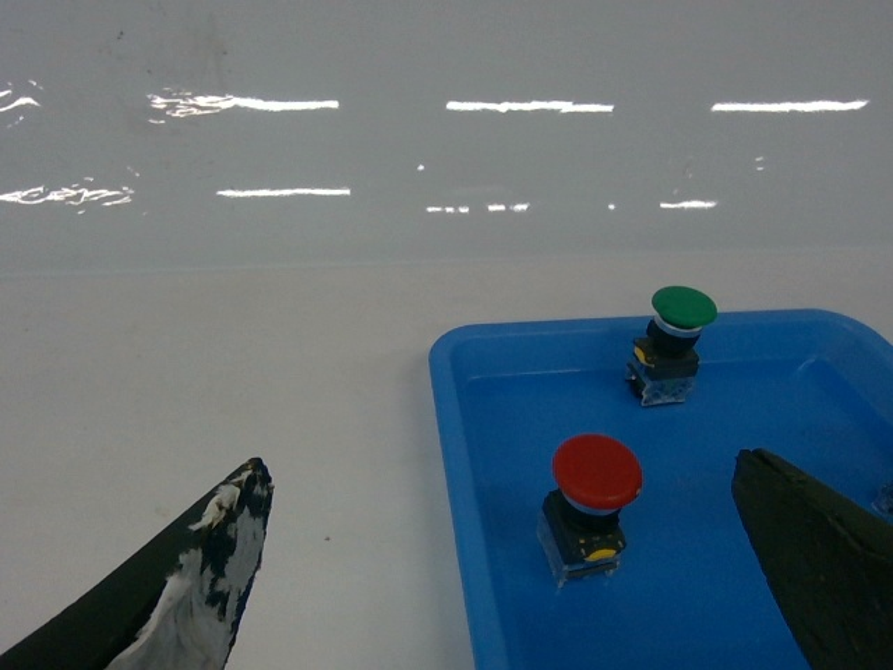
Left/right offset of the red button at pixel column 596, row 473 with respect to the end effector?
right: 51 mm
Does the end effector need a leftward or rightward shift to align with the shallow blue tray?
right
In image terms, is the green button at pixel column 687, row 307 left of the end effector? True or false?
false
Quick one: depth of the shallow blue tray?
around 404 mm
